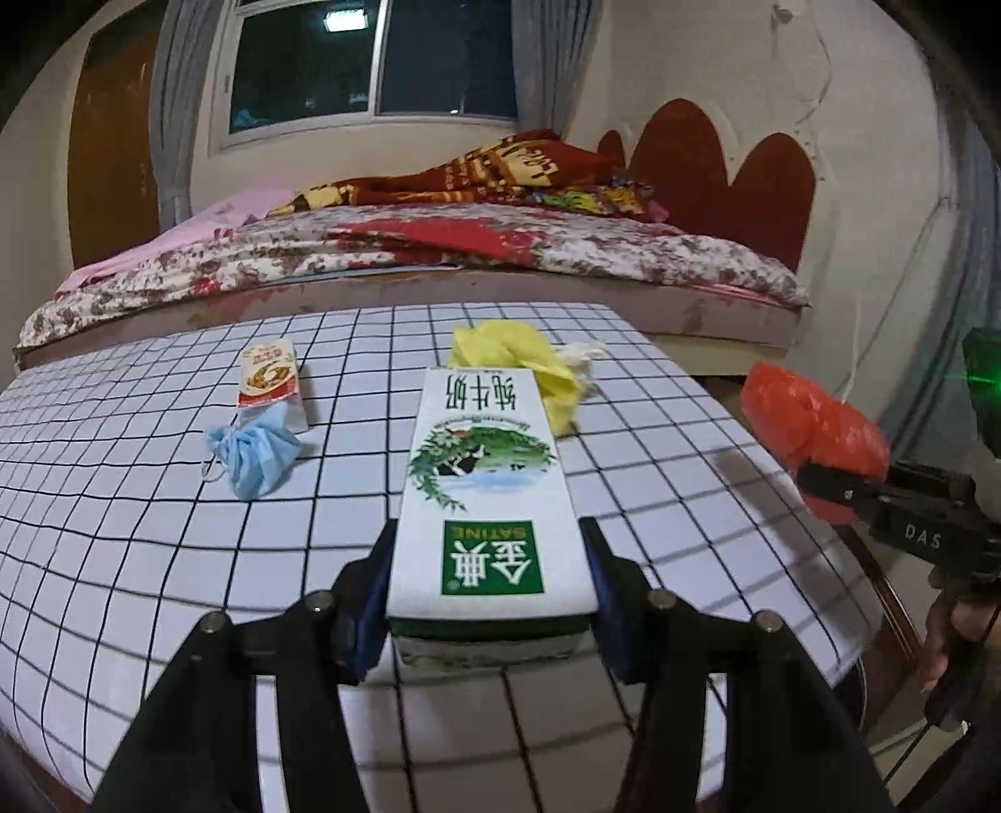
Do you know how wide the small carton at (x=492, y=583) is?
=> The small carton at (x=492, y=583): about 2.0 inches.
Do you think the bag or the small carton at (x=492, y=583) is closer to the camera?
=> That's the small carton.
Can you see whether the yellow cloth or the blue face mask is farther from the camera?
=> The farther one is the yellow cloth.
